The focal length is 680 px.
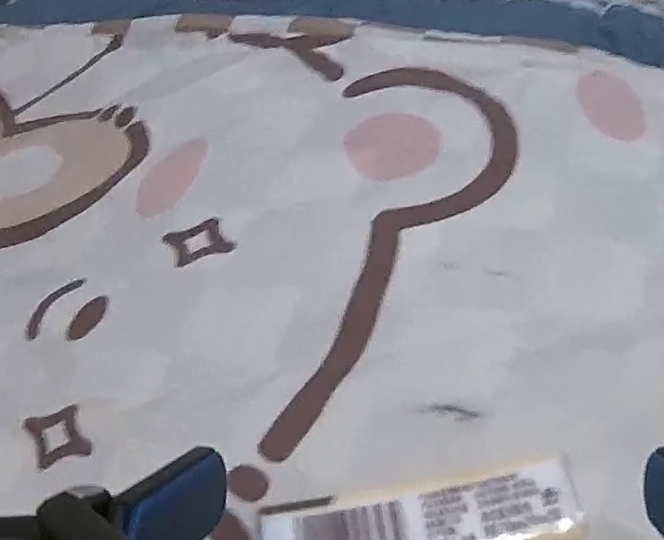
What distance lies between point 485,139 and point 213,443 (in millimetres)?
171

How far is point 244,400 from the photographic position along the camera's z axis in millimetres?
232

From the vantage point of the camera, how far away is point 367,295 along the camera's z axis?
0.252m

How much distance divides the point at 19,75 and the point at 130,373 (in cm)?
28.7

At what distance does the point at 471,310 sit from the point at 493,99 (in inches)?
4.66

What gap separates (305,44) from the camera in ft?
1.180

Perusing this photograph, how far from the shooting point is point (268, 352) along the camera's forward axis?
0.244 m

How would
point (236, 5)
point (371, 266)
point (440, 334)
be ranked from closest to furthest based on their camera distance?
point (440, 334) < point (371, 266) < point (236, 5)

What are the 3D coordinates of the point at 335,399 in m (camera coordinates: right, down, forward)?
(0.001, 0.043, 0.226)

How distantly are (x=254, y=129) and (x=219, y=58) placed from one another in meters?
0.070

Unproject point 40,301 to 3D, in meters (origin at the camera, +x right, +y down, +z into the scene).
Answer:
(-0.132, 0.013, 0.289)

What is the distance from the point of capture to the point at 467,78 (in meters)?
0.319

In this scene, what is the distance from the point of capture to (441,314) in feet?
0.785

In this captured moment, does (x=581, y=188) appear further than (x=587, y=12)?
No

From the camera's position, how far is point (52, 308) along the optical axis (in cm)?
28.4

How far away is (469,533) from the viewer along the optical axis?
5.56 inches

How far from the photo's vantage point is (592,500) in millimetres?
185

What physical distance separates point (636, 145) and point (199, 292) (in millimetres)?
195

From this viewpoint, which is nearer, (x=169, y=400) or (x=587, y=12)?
(x=169, y=400)

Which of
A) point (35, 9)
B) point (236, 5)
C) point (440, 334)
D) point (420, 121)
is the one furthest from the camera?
point (35, 9)

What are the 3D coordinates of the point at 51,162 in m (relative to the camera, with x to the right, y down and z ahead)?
(-0.159, -0.060, 0.361)
